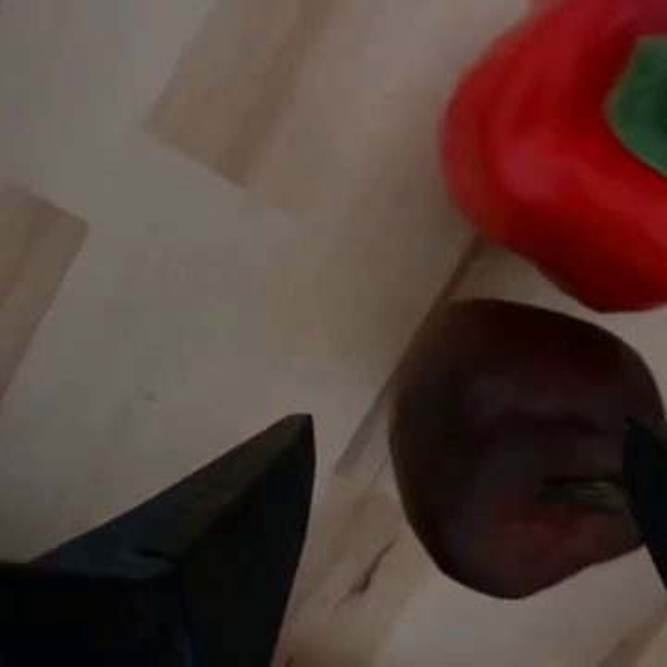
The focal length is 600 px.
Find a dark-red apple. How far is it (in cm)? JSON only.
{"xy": [517, 454], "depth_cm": 11.3}
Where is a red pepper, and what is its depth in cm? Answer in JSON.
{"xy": [658, 138], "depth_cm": 10.4}
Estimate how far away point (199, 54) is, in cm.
15.7
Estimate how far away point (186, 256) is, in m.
0.167
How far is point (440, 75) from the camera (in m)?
0.168
